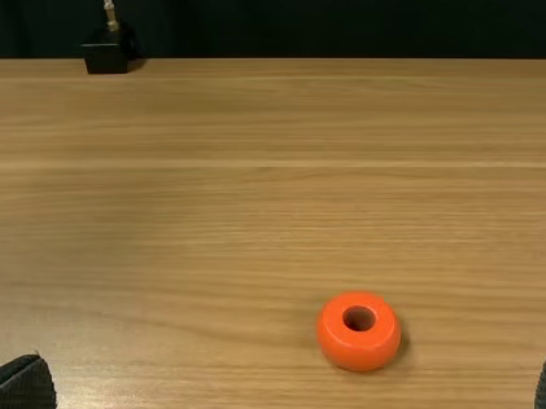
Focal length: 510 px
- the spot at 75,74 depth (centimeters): 58.0
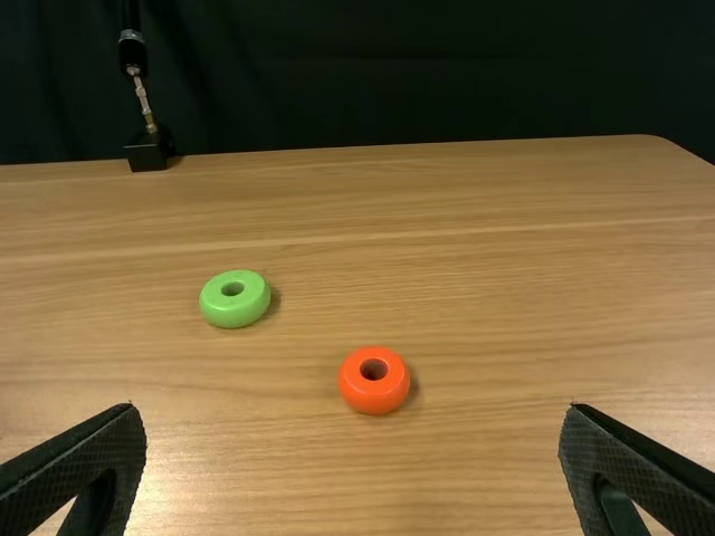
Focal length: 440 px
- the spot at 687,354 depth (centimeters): 28.9
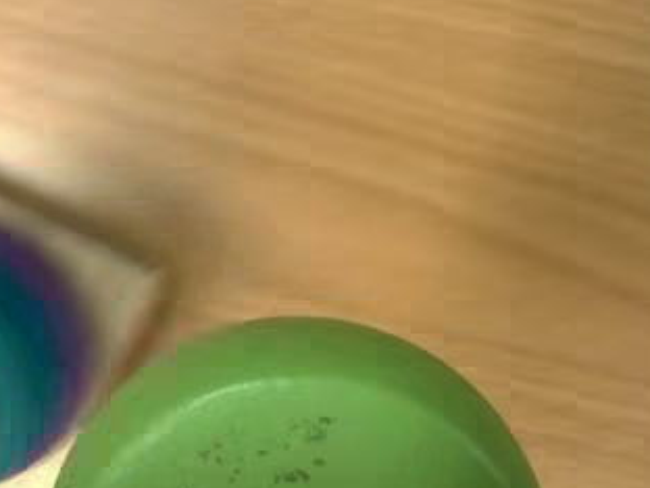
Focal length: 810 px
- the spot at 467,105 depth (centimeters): 24.9
